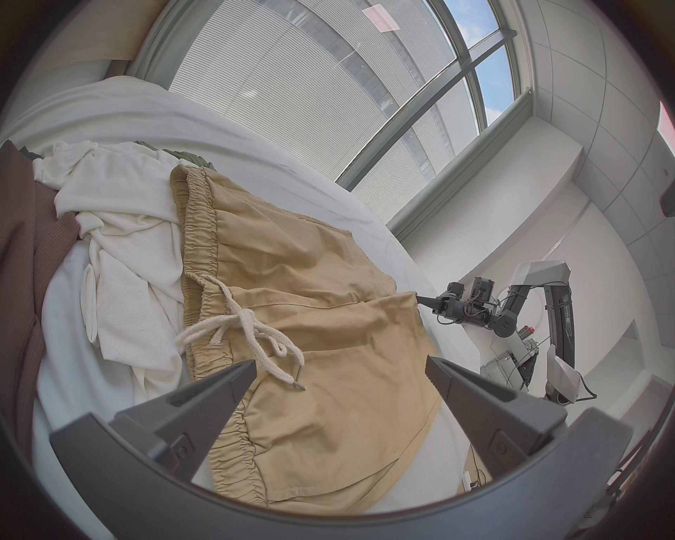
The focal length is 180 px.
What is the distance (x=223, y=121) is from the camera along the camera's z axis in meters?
0.550

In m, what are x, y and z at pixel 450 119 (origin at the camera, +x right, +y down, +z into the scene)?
(1.010, -1.341, 1.156)

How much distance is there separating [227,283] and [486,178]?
2.442 metres

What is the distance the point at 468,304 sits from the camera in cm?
38.6

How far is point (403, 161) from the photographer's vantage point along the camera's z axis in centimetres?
136.6

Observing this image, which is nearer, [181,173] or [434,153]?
[181,173]

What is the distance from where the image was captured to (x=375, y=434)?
15.8 cm

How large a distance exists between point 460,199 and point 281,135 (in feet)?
6.120

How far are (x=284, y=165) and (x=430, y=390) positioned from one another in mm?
794

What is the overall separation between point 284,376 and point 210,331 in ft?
0.228

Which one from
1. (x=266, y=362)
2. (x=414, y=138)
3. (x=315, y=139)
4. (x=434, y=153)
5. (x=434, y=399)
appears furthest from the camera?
(x=434, y=153)

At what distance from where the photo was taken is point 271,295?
0.179 m

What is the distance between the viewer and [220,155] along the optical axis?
1.095 ft

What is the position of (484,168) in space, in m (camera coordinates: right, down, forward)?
(1.655, -1.139, 1.527)

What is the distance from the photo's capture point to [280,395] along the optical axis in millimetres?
128

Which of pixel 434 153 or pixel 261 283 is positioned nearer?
pixel 261 283

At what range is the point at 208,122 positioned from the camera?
425mm

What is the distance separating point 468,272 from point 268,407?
209.8 cm

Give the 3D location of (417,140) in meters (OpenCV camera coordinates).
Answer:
(0.666, -1.078, 1.243)

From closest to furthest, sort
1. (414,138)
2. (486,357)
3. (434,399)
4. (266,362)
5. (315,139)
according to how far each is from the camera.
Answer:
(266,362)
(434,399)
(315,139)
(414,138)
(486,357)

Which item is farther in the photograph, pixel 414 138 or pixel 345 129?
pixel 414 138

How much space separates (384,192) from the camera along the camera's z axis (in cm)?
156.1

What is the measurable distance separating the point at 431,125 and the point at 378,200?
2.715 ft
